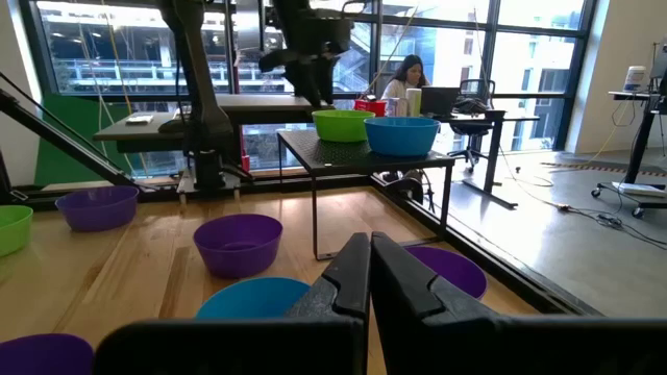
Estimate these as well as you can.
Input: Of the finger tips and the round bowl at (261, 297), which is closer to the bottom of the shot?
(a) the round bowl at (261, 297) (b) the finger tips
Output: a
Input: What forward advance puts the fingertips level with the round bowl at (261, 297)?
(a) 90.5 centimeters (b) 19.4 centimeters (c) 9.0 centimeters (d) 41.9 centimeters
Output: b
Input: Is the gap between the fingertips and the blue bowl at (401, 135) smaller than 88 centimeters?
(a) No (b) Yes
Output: b
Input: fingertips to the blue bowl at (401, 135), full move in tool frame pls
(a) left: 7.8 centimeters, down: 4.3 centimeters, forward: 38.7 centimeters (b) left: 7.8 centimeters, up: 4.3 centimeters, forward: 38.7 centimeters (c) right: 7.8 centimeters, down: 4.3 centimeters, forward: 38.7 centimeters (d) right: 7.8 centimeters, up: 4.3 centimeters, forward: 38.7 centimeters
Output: c
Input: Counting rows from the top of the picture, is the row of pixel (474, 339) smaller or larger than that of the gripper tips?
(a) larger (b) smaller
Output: a
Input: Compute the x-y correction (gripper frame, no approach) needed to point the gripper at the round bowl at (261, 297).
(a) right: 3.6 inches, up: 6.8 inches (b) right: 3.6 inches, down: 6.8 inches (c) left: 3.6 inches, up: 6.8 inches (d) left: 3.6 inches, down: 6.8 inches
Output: d
